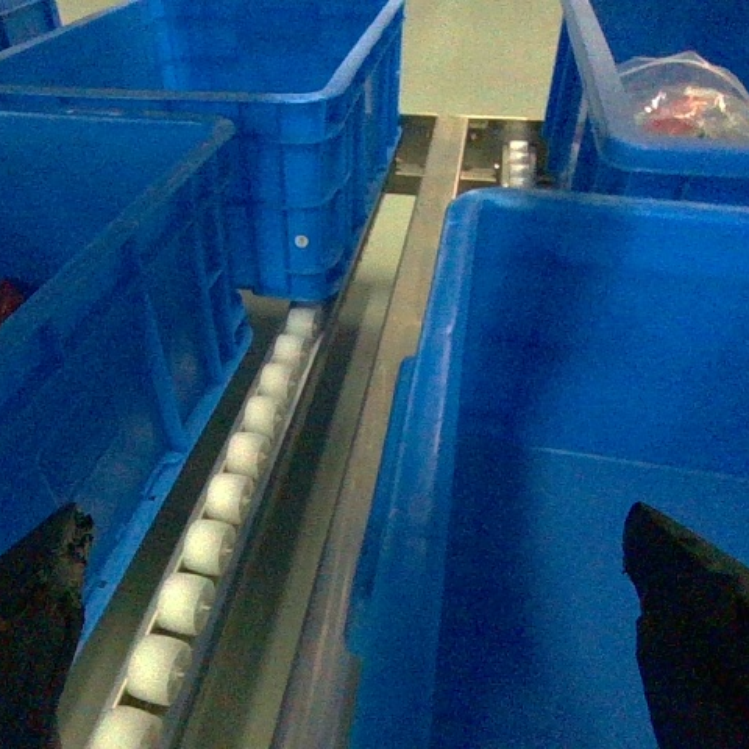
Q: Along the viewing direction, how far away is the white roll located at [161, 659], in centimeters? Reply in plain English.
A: The white roll located at [161, 659] sits 32 cm from the camera.
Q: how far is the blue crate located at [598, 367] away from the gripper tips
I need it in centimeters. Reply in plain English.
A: Measured from the fingertips, the blue crate located at [598, 367] is 28 cm away.
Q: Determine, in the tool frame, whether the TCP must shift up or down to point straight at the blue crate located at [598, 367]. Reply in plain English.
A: For pointing at the blue crate located at [598, 367], the required vertical shift in the tool frame is down.
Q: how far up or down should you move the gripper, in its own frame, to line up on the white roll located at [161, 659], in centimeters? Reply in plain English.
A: To bring the jaws onto the white roll located at [161, 659] vertically in the wrist view, the gripper should travel 21 cm down.
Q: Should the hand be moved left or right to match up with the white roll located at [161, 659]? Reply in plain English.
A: Aligning the TCP with the white roll located at [161, 659] requires a shift to the left.
